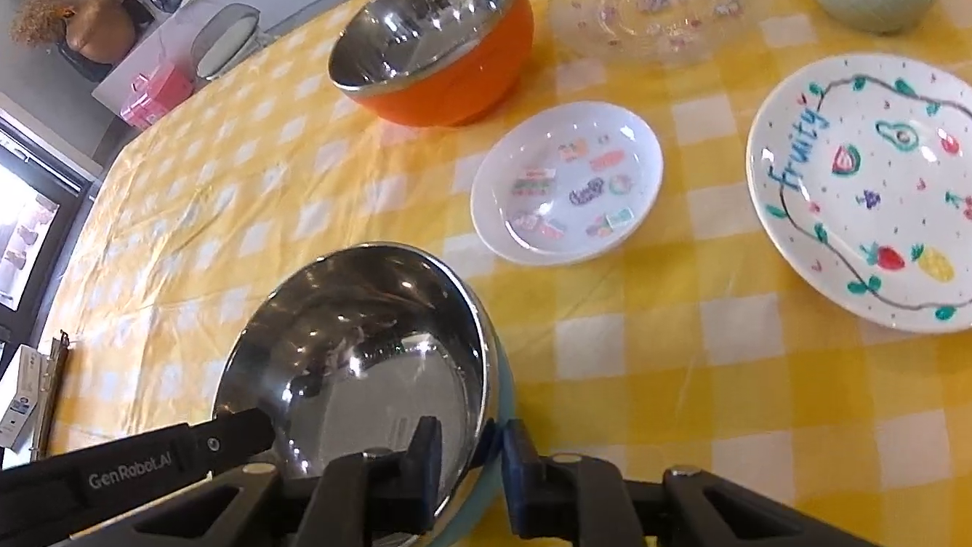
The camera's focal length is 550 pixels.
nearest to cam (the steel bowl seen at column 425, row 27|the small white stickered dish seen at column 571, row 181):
The small white stickered dish
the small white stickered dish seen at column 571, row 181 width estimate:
3.9 inches
